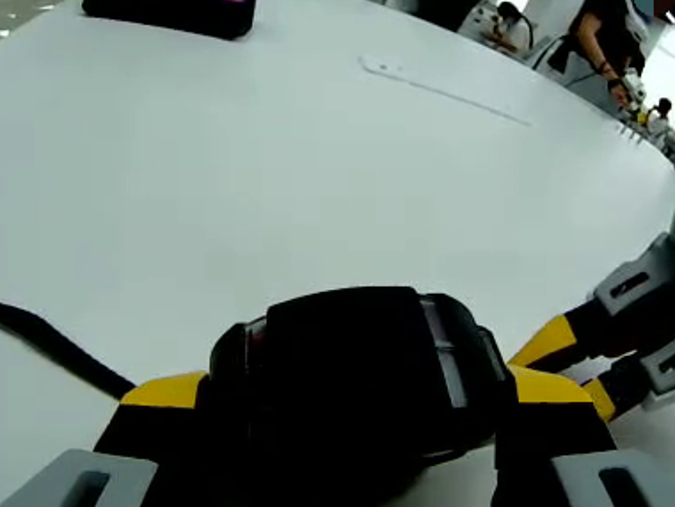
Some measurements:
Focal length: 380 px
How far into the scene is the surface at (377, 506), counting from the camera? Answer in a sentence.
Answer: It's roughly 126 mm from the lens.
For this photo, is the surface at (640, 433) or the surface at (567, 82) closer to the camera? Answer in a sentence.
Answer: I'd say the surface at (640, 433).
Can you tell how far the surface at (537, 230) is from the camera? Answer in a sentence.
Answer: The depth is 308 mm.
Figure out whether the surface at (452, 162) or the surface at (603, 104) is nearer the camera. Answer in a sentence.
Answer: That's the surface at (452, 162).
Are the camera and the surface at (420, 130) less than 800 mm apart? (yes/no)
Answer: Yes.
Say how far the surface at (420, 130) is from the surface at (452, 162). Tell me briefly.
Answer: Roughly 53 mm in a straight line.
